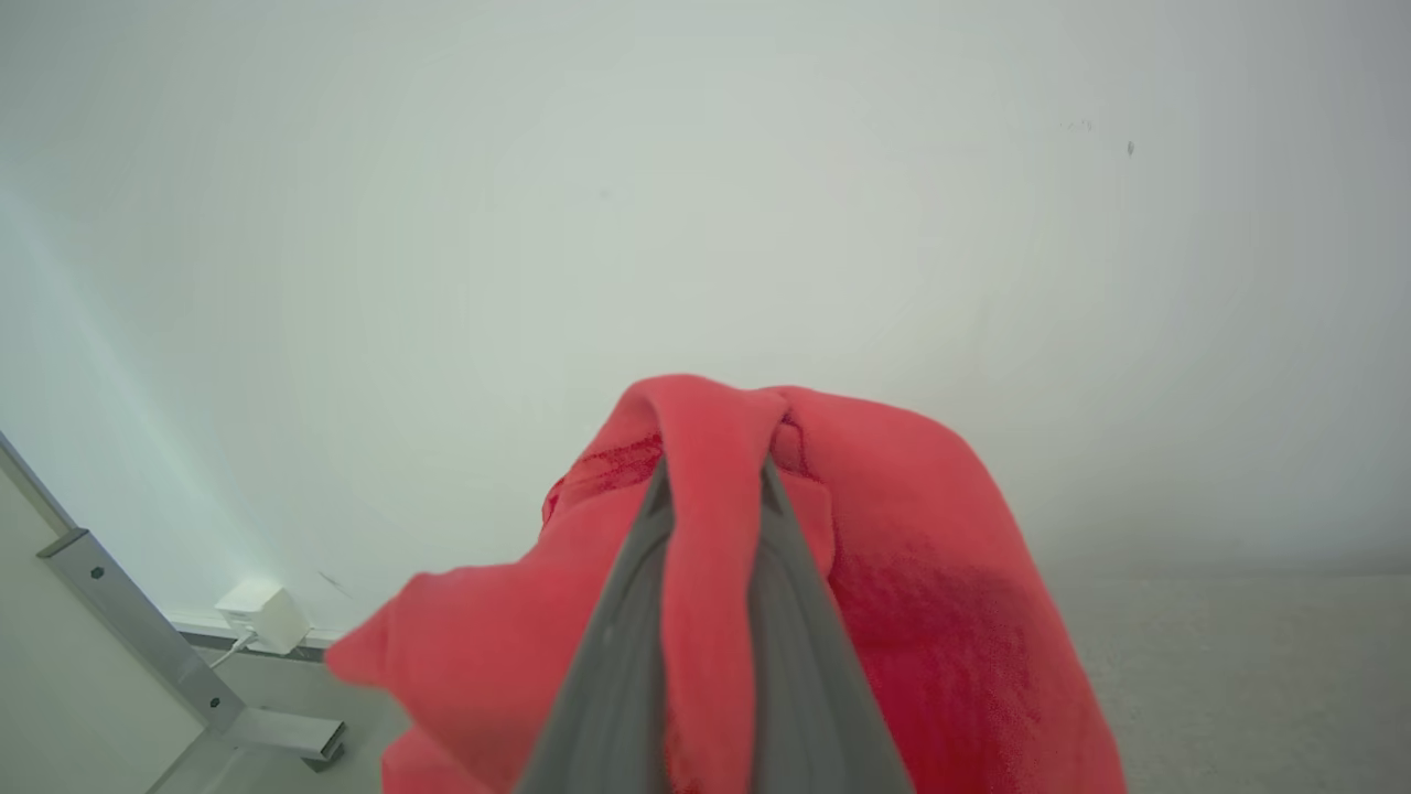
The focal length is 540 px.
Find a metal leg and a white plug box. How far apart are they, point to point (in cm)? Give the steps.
Metal leg: pixel (165, 650), depth ≈ 57.0 cm
White plug box: pixel (264, 614), depth ≈ 70.7 cm
Gap in the image plane ≈ 1.7 cm
Depth gap = 70.7 - 57.0 = 13.7 cm
Straight-line distance = sqrt(gap in the image plane^2 + depth gap^2) = sqrt(1.7^2 + 13.7^2) = 13.8 cm
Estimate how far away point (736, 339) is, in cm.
42.8
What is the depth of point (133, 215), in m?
0.521
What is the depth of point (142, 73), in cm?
45.5
